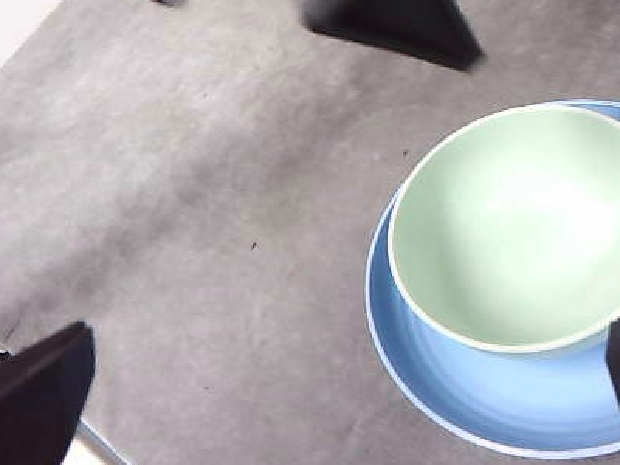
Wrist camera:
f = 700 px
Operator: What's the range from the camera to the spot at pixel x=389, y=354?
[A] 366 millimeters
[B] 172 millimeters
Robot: [A]
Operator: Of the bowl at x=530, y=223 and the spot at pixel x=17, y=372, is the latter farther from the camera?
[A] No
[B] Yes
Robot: [A]
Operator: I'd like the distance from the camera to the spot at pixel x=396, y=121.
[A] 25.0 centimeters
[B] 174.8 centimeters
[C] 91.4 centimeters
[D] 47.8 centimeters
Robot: [D]
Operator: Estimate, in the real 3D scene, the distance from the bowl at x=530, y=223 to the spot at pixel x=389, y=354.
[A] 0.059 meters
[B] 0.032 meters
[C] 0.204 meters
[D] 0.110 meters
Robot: [D]
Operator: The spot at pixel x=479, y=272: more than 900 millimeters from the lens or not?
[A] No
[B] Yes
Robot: [A]
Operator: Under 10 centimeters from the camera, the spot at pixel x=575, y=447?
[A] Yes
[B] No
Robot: [B]
